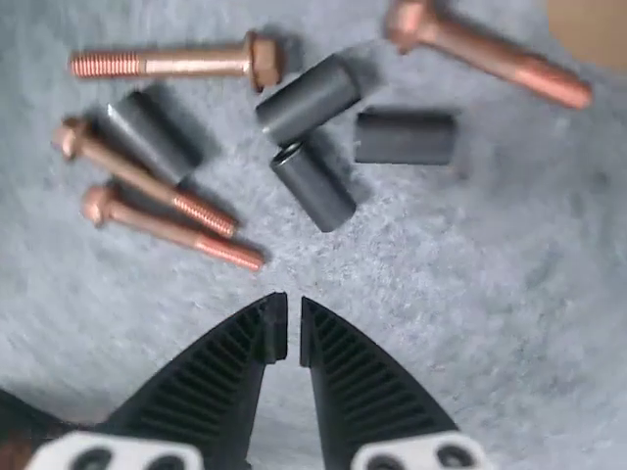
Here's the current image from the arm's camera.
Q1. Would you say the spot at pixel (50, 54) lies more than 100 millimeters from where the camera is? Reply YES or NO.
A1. YES.

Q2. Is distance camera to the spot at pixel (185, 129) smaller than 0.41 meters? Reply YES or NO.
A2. YES.

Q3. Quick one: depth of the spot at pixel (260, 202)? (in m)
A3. 0.184 meters.

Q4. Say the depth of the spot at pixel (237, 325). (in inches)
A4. 4.4 inches.

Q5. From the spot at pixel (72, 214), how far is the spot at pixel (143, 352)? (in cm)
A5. 8.1 centimeters.

